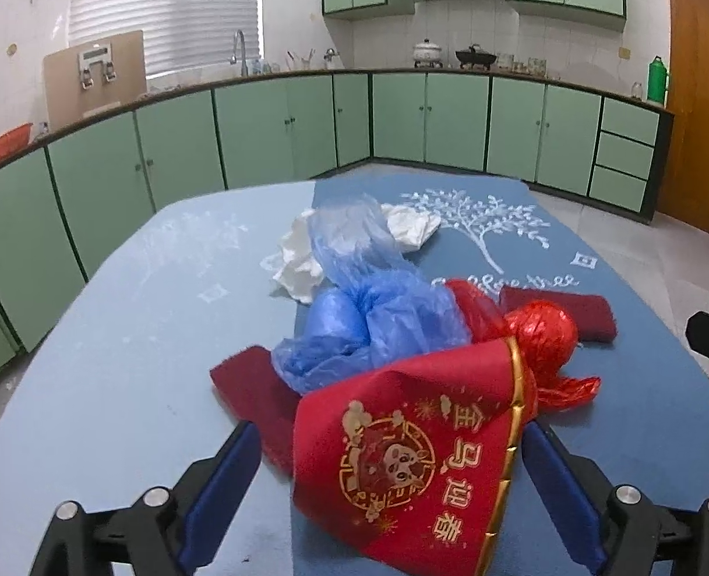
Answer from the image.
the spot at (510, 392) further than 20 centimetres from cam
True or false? false
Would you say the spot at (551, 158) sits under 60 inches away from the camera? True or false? false
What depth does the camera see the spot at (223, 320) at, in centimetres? 25.8 centimetres, roughly.
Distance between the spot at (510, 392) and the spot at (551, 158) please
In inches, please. Just about 91.7 inches.
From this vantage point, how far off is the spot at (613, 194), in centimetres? It's about 174.6 centimetres away.
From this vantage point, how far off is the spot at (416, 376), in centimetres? Close to 11.9 centimetres.
